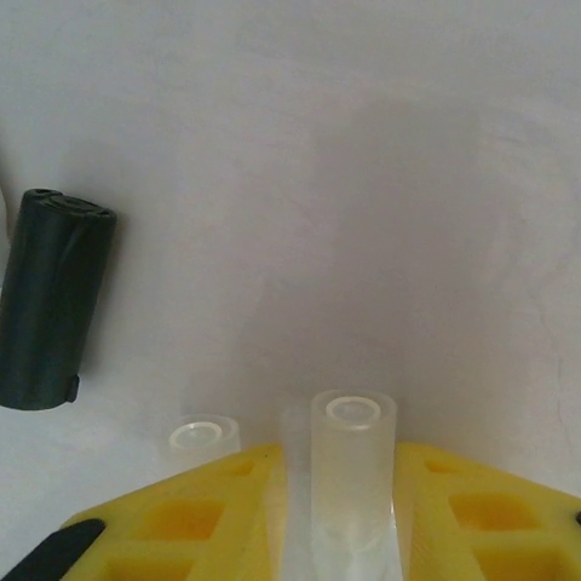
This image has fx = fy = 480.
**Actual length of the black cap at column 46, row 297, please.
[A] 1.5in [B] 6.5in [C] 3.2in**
A

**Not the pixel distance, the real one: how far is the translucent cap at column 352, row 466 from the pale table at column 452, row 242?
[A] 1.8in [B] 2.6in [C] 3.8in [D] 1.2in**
A

